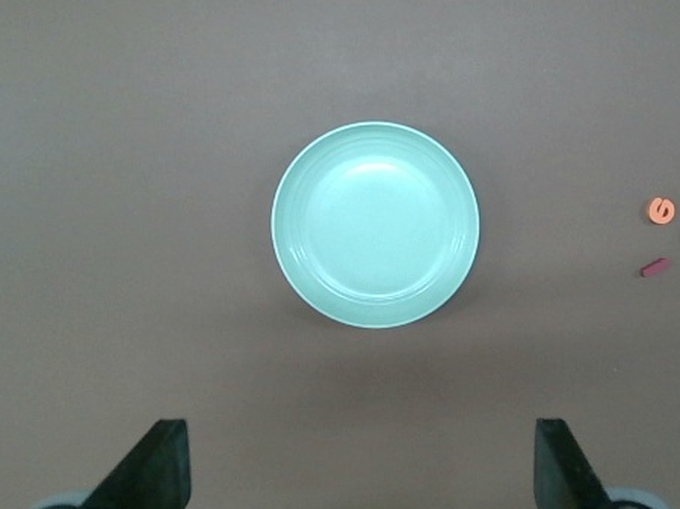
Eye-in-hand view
1. If I want the jaws centered on the plate at x=374, y=210 vertically in the wrist view, how far up or down do I go (cm)? Digits only. Use signs: + is up.
2.6
2. How far forward must the end effector still travel before its fingertips come level with the plate at x=374, y=210 (cm)? Digits only.
41.2
